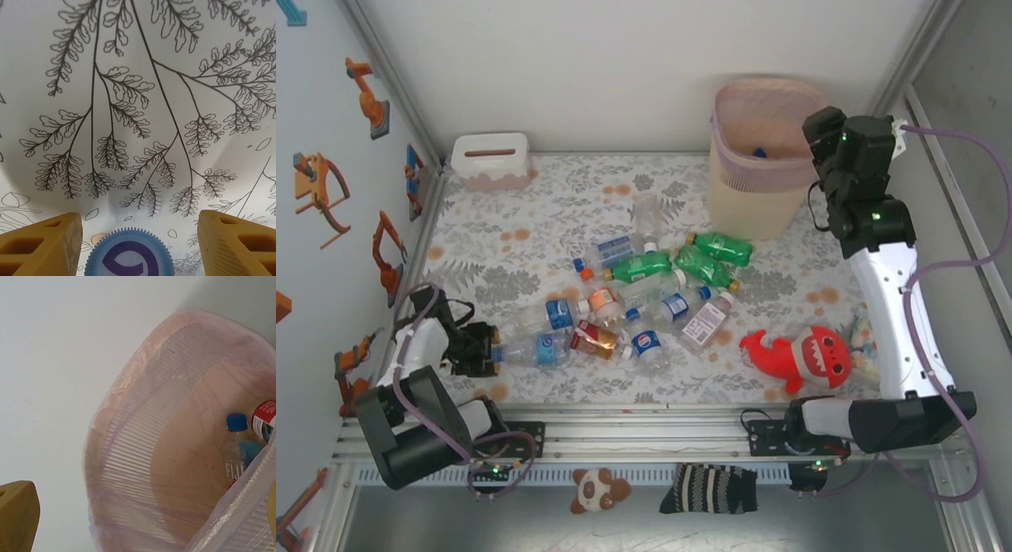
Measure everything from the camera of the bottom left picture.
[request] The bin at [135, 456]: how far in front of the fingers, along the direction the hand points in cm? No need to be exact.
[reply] 27
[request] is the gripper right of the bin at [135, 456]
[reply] Yes
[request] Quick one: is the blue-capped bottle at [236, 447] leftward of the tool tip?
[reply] No
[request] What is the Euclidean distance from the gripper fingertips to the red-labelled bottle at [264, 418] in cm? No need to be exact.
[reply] 36
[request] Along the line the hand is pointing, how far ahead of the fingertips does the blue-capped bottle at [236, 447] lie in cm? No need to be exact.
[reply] 30
